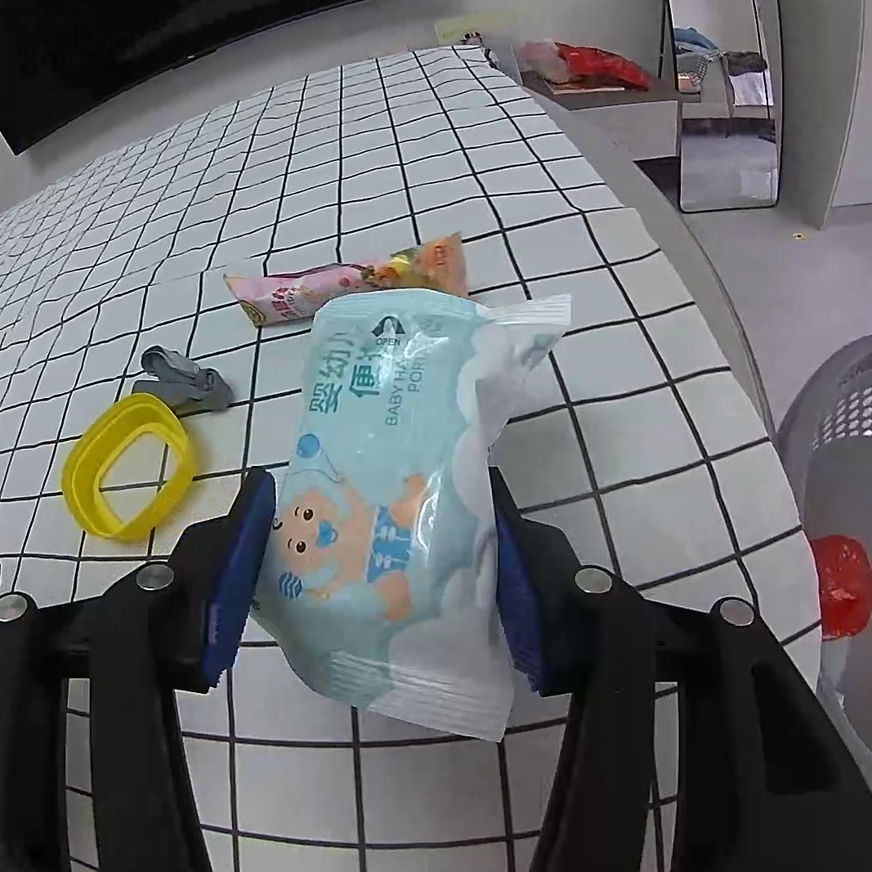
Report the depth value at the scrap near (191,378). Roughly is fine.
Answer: 24 cm, roughly.
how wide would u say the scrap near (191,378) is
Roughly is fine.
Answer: It's about 3 cm across.
